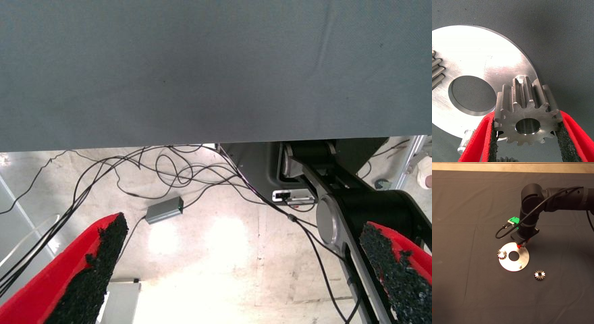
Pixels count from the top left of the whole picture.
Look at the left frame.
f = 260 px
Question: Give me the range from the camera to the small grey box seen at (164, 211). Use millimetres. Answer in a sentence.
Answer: The small grey box seen at (164, 211) has a depth from the camera of 1423 millimetres.

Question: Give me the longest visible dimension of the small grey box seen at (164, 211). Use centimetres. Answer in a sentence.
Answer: From one end to the other, the small grey box seen at (164, 211) is roughly 22.4 centimetres.

